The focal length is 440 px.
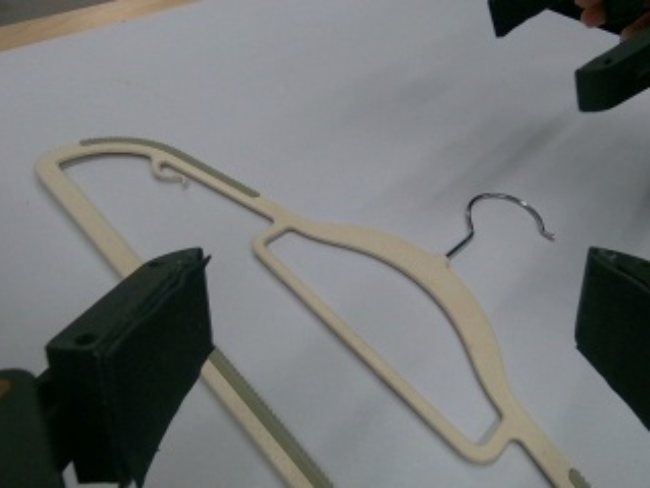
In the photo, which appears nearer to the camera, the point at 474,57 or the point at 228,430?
the point at 228,430

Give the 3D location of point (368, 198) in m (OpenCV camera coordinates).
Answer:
(0.027, -0.028, 0.270)

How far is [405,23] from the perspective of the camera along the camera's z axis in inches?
17.40

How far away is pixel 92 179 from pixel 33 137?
0.202ft

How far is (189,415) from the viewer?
0.179 meters

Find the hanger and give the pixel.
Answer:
(395, 253)

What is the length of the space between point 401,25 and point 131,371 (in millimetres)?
454

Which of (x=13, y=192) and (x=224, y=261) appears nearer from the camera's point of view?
(x=224, y=261)

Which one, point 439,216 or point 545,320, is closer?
point 545,320

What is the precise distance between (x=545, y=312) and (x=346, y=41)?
0.304 m

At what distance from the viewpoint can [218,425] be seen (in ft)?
0.582

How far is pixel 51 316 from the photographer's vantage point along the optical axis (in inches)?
8.13

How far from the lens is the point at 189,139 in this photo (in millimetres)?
298

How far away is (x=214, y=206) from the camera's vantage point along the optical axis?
258 millimetres

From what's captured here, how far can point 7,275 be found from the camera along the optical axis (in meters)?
0.220

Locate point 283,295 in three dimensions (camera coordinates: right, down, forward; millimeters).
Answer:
(-20, 26, 220)

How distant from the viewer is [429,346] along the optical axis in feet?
0.673

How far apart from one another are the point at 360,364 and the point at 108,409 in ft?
0.473
